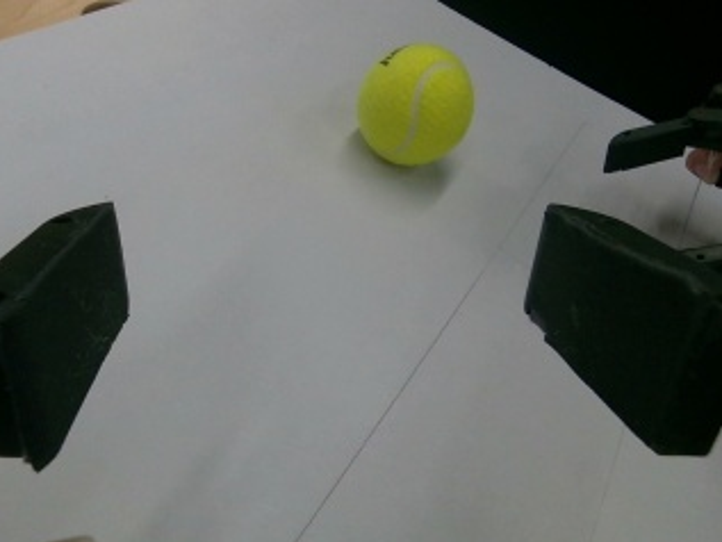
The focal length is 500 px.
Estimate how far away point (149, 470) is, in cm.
17.3
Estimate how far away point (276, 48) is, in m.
0.355
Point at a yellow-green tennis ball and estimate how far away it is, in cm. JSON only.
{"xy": [415, 103], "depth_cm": 25.8}
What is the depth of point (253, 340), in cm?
21.2
